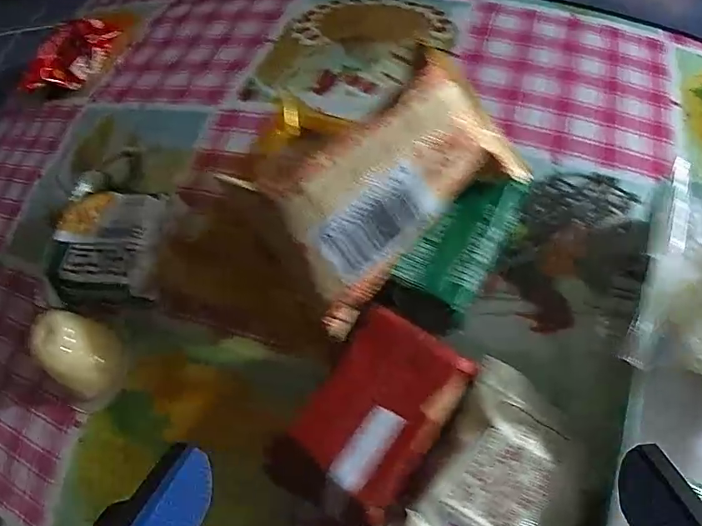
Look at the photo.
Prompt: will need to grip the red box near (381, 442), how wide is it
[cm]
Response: Approximately 4.2 centimeters

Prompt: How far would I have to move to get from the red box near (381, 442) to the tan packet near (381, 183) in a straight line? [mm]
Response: Approximately 83 millimeters

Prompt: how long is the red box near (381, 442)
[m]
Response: Approximately 0.070 meters

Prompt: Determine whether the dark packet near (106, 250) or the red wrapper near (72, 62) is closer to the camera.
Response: The dark packet

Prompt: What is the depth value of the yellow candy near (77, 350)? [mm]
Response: Approximately 182 millimeters

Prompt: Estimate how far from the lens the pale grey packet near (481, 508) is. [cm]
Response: Approximately 15.4 centimeters

